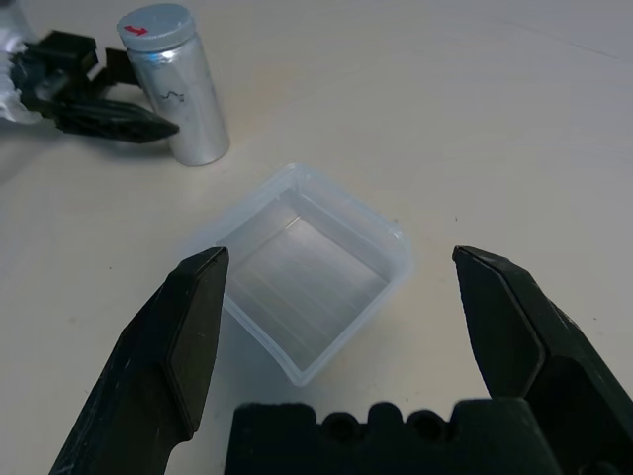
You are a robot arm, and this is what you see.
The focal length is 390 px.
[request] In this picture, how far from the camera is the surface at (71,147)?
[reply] About 37.8 centimeters
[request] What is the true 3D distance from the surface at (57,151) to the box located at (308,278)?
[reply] About 28.9 centimeters
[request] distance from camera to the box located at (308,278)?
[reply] About 27.0 centimeters
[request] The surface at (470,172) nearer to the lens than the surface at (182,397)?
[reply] No
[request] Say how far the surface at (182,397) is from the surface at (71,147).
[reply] About 38.4 centimeters
